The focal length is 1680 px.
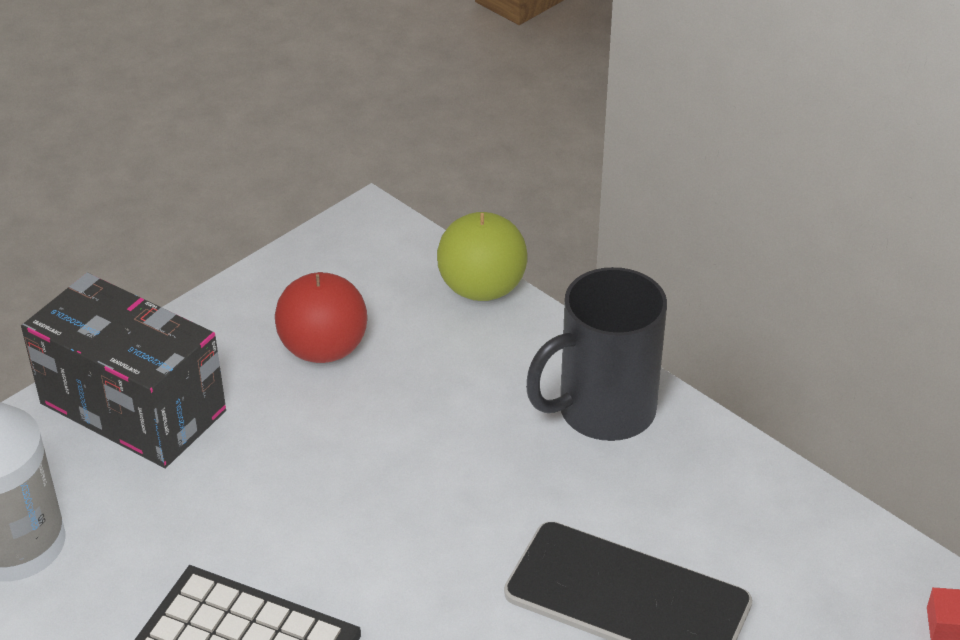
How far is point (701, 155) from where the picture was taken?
5.394 feet

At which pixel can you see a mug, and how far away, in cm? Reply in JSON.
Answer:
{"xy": [604, 361], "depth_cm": 118.8}

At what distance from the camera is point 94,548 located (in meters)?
1.165

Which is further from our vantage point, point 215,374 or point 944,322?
point 944,322

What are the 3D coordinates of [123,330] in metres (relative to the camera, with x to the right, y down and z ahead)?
(-0.256, 0.008, 1.209)

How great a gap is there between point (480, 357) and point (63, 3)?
236.6 centimetres

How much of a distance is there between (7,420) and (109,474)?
0.143 meters

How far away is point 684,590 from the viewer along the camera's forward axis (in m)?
1.128

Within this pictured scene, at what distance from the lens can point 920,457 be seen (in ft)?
5.350

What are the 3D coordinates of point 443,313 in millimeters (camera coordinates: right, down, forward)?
(-29, -5, 1345)

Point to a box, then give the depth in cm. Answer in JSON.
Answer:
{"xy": [125, 368], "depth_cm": 118.0}

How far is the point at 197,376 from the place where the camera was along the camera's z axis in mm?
1210

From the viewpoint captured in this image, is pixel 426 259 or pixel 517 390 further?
pixel 426 259

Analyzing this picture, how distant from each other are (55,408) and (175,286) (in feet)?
5.003

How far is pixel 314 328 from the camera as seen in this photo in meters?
1.258

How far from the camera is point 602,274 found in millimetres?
1223

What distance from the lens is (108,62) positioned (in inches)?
128.13

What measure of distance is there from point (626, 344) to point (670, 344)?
2.167ft

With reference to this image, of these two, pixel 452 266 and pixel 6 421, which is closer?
pixel 6 421
